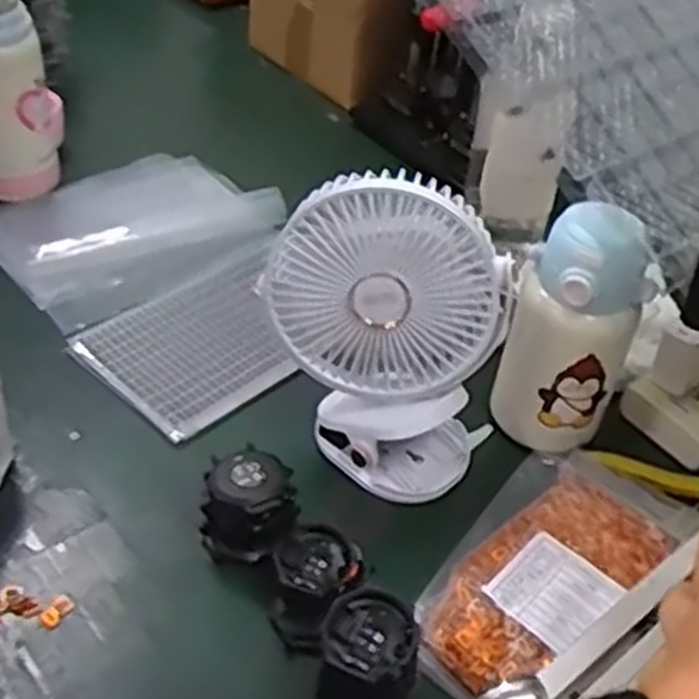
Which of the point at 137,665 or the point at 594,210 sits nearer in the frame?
the point at 137,665

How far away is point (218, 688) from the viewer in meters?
0.521

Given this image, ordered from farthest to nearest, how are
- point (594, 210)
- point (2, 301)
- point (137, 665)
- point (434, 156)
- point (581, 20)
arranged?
point (434, 156), point (2, 301), point (581, 20), point (594, 210), point (137, 665)

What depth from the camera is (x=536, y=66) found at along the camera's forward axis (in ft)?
2.055

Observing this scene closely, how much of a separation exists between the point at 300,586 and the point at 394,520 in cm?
10.2

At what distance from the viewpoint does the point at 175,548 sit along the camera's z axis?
58.3 centimetres

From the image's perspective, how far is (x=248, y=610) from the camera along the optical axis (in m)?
0.559

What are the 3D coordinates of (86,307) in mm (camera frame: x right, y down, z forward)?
(-207, -33, 740)

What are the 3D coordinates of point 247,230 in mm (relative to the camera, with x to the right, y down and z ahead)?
(-90, -106, 822)

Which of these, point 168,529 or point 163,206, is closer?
point 168,529

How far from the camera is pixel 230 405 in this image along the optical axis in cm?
67.5

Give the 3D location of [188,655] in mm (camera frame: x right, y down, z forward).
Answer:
(-90, 172, 534)

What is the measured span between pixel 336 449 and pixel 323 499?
40 millimetres

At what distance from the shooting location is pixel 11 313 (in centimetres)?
72.7

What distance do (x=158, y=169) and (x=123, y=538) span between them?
1.415 ft

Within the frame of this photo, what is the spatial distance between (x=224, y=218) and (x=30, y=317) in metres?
0.197

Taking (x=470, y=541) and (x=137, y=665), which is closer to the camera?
(x=137, y=665)

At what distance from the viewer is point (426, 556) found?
59.8 cm

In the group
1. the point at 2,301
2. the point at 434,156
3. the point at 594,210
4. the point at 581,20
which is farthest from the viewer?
the point at 434,156

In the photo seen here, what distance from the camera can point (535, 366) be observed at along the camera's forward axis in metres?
0.634

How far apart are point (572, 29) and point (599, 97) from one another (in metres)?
0.059

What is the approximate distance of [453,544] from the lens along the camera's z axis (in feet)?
1.988

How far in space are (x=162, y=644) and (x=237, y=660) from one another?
0.044 m
